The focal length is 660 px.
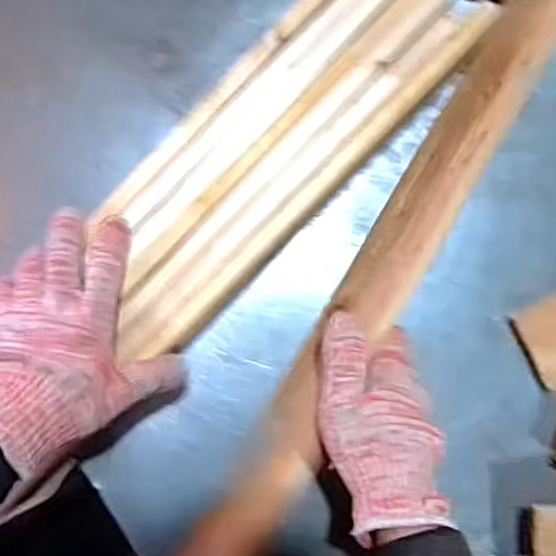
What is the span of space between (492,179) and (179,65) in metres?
0.262

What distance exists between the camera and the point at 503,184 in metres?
0.530

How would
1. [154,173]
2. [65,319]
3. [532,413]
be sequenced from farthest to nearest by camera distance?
[532,413]
[154,173]
[65,319]

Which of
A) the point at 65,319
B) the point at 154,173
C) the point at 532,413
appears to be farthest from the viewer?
the point at 532,413

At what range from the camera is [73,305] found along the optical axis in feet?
1.385

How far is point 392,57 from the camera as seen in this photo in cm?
46.9

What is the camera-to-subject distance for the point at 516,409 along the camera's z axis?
513mm

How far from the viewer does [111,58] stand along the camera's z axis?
20.43 inches

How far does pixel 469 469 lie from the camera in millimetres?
513

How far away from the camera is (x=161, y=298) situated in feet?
1.488

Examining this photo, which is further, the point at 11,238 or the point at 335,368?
the point at 11,238

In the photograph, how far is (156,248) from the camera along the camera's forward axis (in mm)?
456

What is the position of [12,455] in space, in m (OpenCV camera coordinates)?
(-0.151, 0.102, 0.363)

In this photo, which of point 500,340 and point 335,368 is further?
point 500,340

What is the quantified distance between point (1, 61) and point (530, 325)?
46.5cm

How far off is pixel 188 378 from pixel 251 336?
0.196 feet

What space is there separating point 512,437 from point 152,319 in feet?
0.932

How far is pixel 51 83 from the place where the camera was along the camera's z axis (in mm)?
521

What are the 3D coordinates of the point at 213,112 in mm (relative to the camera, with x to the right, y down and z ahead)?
(-46, -118, 466)

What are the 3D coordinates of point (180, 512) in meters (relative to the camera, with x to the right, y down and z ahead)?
(-0.073, 0.173, 0.482)

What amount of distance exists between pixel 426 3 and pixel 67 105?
283 millimetres

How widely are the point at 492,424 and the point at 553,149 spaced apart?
0.217m

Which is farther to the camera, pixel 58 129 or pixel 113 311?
pixel 58 129
